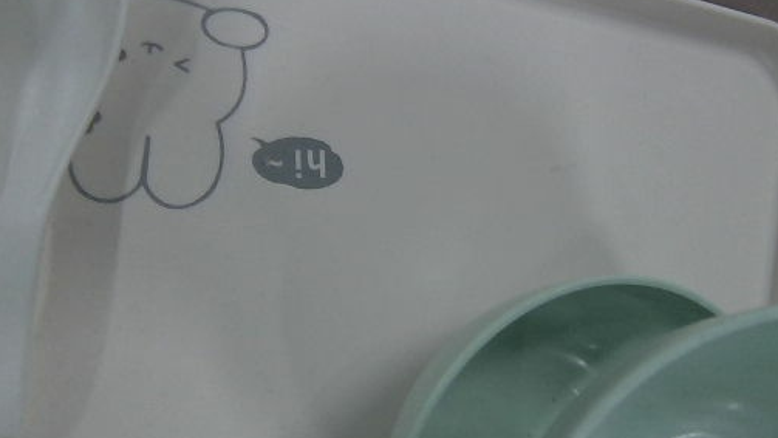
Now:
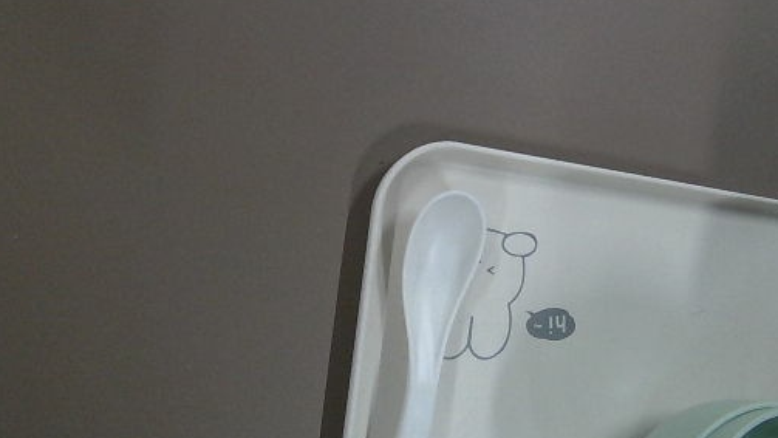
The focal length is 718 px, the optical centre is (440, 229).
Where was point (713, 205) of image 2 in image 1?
[584, 1]
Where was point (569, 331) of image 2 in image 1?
[333, 177]
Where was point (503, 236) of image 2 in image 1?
[204, 11]
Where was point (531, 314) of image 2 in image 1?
[261, 144]
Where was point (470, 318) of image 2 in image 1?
[145, 138]
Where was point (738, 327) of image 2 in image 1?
[633, 194]
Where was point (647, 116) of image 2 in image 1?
out of view
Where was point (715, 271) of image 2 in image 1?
[590, 105]
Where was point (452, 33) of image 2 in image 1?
out of view
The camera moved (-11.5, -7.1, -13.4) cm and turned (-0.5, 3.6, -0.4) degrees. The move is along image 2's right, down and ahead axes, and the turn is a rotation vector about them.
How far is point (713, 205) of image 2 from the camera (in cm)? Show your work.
In image 1: (584, 1)
Lens distortion: small
With the camera's turn undone = (584, 1) rotated by (0.5, -3.6, 0.4) degrees = (540, -3)
Shift in y = -3 - 205 = -208 px
Pixels from centre = -3 - 229 = -232 px
Depth = (focal length × move down - pixels from centre × move ahead) / shift = (718 × (-7.1) - (-232) × (-13.4)) / (-208) = (-5097.8 - 3108.8) / (-208) = -8206.6 / (-208) = 39.5 cm
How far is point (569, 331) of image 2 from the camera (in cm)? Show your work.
In image 1: (333, 177)
Lens distortion: small
With the camera's turn undone = (333, 177) rotated by (0.5, -3.6, 0.4) degrees = (287, 169)
Shift in x = 287 - 569 = -282 px
Pixels from centre = 287 - 440 = -153 px
Depth = (focal length × move right - pixels from centre × move ahead) / shift = (718 × (-11.5) - (-153) × (-13.4)) / (-282) = (-8257 - 2050.2) / (-282) = -10307.2 / (-282) = 36.6 cm
